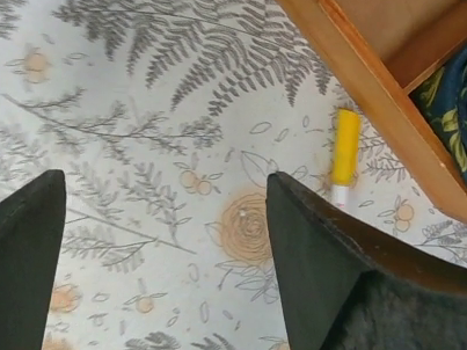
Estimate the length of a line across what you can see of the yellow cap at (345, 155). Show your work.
Actual span: about 4.2 cm
Edges: (342, 184), (350, 110)
Apparent span = sqrt((350 - 342)^2 + (184 - 110)^2) = 74 px
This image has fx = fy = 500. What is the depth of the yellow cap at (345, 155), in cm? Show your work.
Depth = focal length * actual span / apparent span = 500 * 4.2 / 74 = 28.4 cm
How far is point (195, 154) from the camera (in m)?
0.283
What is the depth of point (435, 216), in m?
0.294
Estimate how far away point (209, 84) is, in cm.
28.0
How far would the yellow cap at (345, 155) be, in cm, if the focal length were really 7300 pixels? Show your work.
Depth = focal length * actual span / apparent span = 7300 * 4.2 / 74 = 414.3 cm
